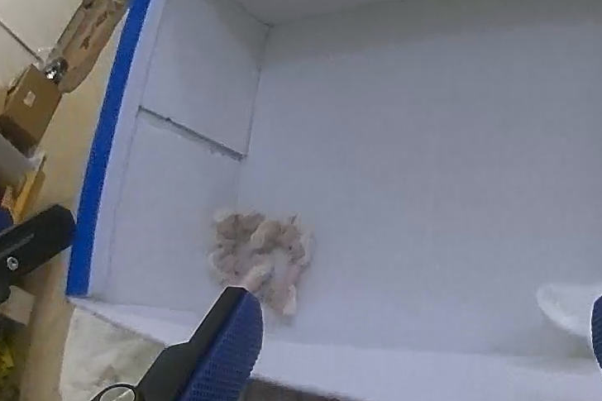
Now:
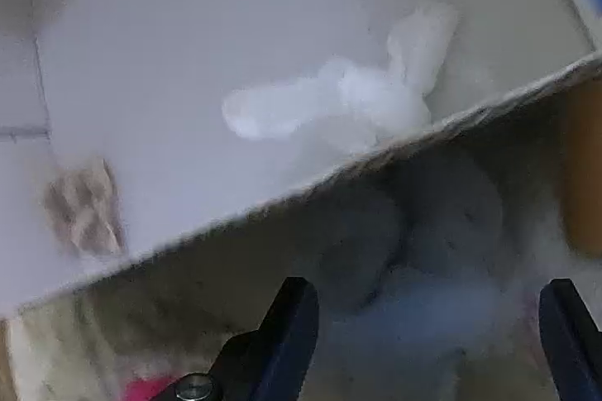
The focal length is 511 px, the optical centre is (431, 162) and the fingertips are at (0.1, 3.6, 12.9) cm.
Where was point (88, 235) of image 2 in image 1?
[261, 282]
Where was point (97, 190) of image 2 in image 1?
[295, 251]
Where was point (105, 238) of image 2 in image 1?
[280, 295]
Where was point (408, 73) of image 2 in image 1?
out of view
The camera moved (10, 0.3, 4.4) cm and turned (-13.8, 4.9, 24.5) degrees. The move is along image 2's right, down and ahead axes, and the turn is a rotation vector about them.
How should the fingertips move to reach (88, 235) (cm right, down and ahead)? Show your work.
Same point in image 1: (261, 282)
Lens distortion: too large to triangulate
Depth by eye ≈ 24.9 cm
Right of the camera ≈ -20.2 cm
Down from the camera ≈ 4.3 cm
From the fingertips = (right, down, depth) - fingertips = (-20.2, 4.3, 24.9) - (0.1, 3.6, 12.9) = (-20.3, 0.7, 12.0) cm
Would the fingertips close on that exact spot? no
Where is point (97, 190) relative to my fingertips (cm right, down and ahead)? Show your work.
Same point in image 1: (295, 251)
Lens distortion: too large to triangulate
Depth by eye ≈ 24.6 cm
Right of the camera ≈ -19.1 cm
Down from the camera ≈ 1.6 cm
From the fingertips = (right, down, depth) - fingertips = (-19.1, 1.6, 24.6) - (0.1, 3.6, 12.9) = (-19.2, -2.0, 11.7) cm
Would the fingertips close on that exact spot? no
